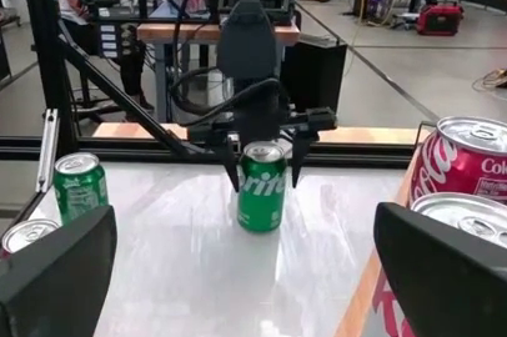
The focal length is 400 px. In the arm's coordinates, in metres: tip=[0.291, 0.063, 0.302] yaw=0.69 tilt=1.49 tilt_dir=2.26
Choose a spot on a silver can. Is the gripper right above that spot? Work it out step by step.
Silver can: at (472, 212)
Going straight down, the gripper lands: below the picture
Offset right in the picture ≈ 0.108 m
Offset up in the picture ≈ 0.064 m
Picture right, in the arm's axes = (cos(yaw), sin(yaw)) = (cos(0.69), sin(0.69)) = (0.771, 0.637)
Picture up, in the arm's axes = (-sin(yaw), cos(yaw)) = (-0.637, 0.771)
Move = offset right × picture right + offset up × picture up = 0.108 × (0.771, 0.637) + 0.064 × (-0.637, 0.771) = (0.042, 0.118) m
New position = tip + move = (0.291, 0.063) + (0.042, 0.118) = (0.333, 0.181) m
Length of the move = √(0.042² + 0.118²) = 0.125 m
Lined up (within 0.02 m)? 0.125 ≥ 0.02, so no
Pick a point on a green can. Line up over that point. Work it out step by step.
Green can: at (264, 162)
Going straight down, the gripper lands: below the picture
Offset right in the picture ≈ 0.055 m
Offset up in the picture ≈ 0.389 m
Picture right, in the arm's axes = (cos(yaw), sin(yaw)) = (cos(0.69), sin(0.69)) = (0.771, 0.637)
Picture up, in the arm's axes = (-sin(yaw), cos(yaw)) = (-0.637, 0.771)
Move = offset right × picture right + offset up × picture up = 0.055 × (0.771, 0.637) + 0.389 × (-0.637, 0.771) = (-0.205, 0.335) m
New position = tip + move = (0.291, 0.063) + (-0.205, 0.335) = (0.086, 0.398) m
Length of the move = √((-0.205)² + 0.335²) = 0.393 m
Already lined up (within 0.02 m)? 0.393 ≥ 0.02, so no
